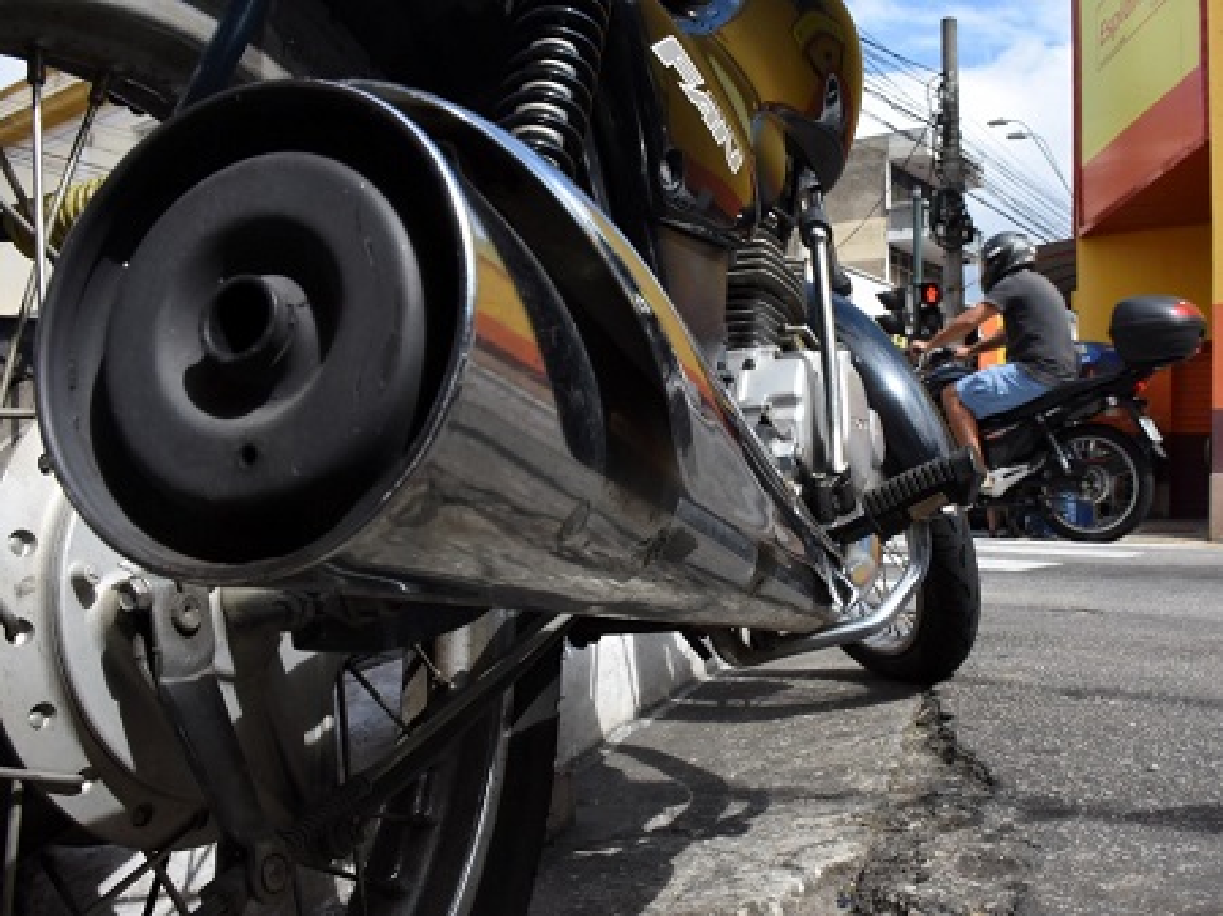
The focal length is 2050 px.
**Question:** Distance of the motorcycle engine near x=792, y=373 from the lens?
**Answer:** 3.15 meters

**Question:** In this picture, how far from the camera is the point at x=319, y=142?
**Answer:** 2.03 meters

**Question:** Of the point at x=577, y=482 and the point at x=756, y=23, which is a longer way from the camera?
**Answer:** The point at x=756, y=23

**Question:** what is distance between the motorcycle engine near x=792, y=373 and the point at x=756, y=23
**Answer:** 0.54 meters

